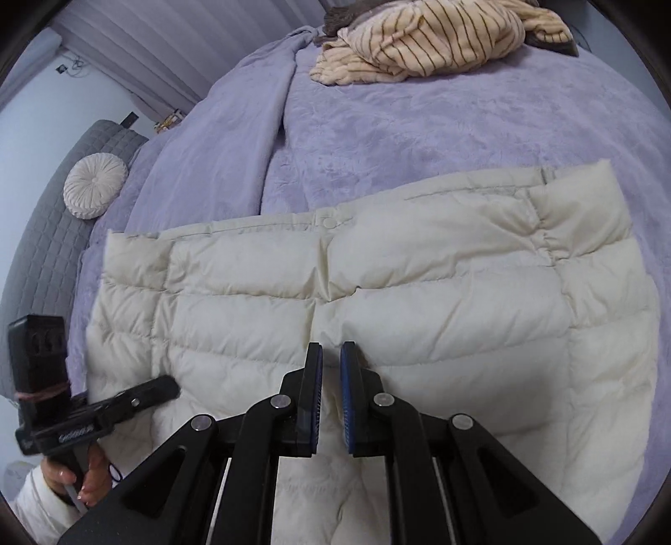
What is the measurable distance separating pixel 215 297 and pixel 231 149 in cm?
33.6

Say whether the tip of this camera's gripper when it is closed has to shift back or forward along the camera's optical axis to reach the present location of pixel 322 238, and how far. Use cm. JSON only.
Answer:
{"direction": "forward", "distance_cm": 3.0}

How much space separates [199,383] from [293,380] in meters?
0.10

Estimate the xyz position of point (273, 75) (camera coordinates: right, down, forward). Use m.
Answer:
(-0.136, -0.524, 0.471)

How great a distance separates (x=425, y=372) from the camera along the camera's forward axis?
0.340ft

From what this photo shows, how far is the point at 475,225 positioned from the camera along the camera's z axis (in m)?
0.12

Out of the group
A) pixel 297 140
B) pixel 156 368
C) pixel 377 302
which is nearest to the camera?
pixel 377 302

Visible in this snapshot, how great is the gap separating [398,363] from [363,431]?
0.05 metres

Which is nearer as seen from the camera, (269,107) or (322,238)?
(322,238)

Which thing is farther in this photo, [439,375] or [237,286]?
[237,286]

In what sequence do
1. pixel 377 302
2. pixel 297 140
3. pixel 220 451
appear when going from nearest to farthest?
pixel 220 451 < pixel 377 302 < pixel 297 140

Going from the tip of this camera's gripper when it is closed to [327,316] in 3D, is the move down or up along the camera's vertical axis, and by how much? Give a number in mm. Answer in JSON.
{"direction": "up", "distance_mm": 20}

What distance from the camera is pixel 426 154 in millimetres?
208

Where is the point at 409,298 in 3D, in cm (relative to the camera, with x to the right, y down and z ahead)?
(3.9, 0.6, 11.9)

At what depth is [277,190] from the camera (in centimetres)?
29.3

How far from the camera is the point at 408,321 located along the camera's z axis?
4.44 inches

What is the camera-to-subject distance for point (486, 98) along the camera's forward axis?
20.1cm

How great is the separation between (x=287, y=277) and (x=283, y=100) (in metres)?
0.41

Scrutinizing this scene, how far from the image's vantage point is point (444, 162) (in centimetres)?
19.6

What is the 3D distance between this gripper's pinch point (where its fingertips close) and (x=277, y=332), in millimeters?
34

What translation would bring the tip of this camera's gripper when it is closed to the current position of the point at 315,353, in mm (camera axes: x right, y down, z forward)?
(-6, -8, -22)

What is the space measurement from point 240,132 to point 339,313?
0.44m

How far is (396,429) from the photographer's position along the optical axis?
0.06 m

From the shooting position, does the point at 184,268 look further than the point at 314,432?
Yes

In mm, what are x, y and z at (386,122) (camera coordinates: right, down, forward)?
(68, -191, 252)

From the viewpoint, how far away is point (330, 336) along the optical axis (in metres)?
0.13

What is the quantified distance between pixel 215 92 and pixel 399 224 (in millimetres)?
1102
